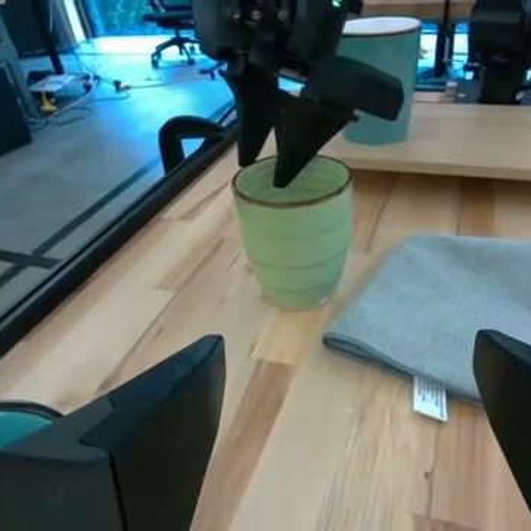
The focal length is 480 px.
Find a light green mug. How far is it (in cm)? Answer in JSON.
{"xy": [295, 219], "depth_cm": 32.2}
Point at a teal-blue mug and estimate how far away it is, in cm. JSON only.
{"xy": [381, 37], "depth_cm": 46.2}
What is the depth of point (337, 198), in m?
0.33
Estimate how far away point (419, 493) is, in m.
0.26
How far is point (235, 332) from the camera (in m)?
0.37
